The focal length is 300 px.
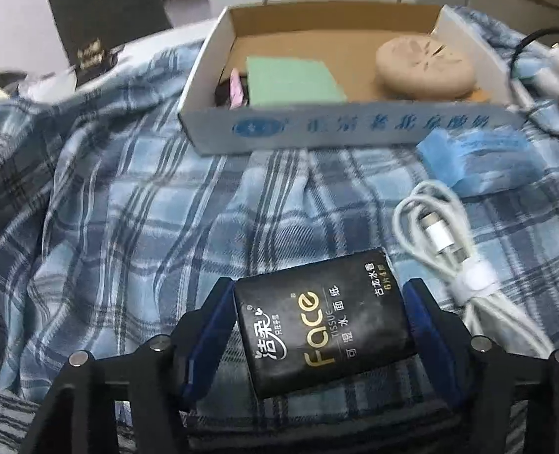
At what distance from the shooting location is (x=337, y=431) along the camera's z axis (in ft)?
0.314

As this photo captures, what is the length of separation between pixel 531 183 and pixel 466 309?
0.387 ft

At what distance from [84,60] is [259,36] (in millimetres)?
271

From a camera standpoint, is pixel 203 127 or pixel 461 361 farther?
pixel 203 127

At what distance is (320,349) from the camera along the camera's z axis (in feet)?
0.338

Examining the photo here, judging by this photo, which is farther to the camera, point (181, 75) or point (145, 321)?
point (181, 75)

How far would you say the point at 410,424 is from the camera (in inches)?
3.71

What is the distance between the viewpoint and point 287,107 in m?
0.161

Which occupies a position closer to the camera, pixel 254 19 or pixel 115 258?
pixel 115 258

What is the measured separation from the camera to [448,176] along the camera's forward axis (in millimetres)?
150

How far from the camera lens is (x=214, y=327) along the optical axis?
94 millimetres

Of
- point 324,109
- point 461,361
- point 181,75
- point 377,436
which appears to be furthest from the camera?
point 181,75

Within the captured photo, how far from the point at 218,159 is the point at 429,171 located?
0.450 feet

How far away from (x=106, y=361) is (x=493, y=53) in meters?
0.311

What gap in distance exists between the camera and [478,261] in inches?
4.60

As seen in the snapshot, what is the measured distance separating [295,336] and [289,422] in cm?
4.6

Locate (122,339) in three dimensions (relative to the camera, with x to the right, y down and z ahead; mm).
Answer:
(-77, 55, 126)

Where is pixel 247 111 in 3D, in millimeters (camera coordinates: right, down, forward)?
(-20, -65, 164)

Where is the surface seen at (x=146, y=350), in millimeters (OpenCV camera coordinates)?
(-39, 36, 76)

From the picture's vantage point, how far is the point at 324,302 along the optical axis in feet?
0.363

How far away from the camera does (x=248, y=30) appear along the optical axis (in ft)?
0.904

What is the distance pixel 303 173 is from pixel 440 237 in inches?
3.29

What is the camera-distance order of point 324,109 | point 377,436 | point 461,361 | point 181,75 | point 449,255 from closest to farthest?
point 461,361 < point 377,436 < point 449,255 < point 324,109 < point 181,75
